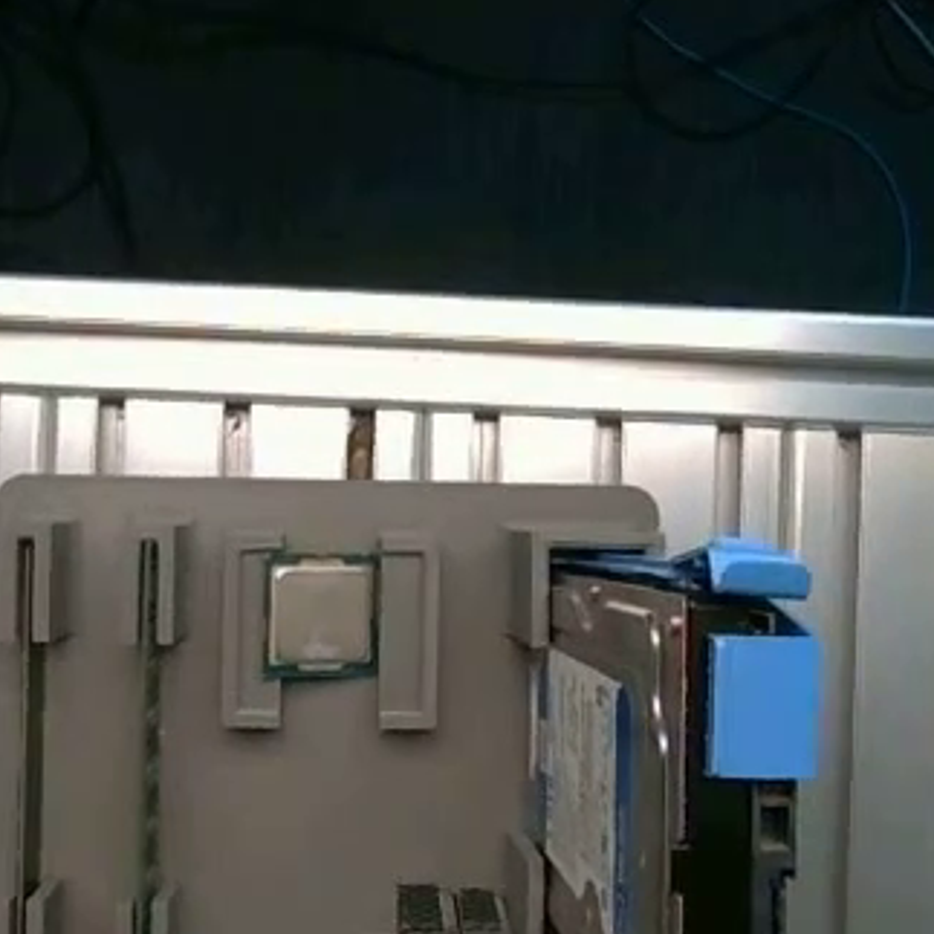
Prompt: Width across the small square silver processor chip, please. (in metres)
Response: 0.032

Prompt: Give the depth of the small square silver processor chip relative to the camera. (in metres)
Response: 0.348

